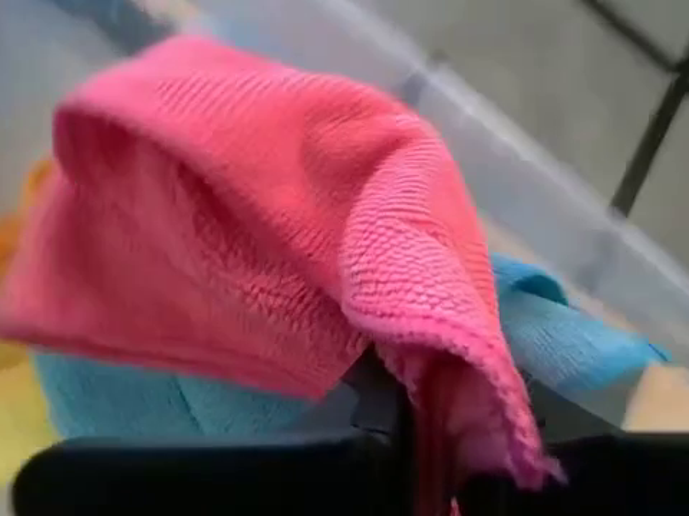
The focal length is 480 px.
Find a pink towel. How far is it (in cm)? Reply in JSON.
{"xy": [253, 242], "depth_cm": 12.1}
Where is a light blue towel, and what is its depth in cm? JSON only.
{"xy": [158, 402], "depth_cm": 15.7}
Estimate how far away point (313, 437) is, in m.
0.038
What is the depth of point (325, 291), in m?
0.114
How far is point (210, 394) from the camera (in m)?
0.156
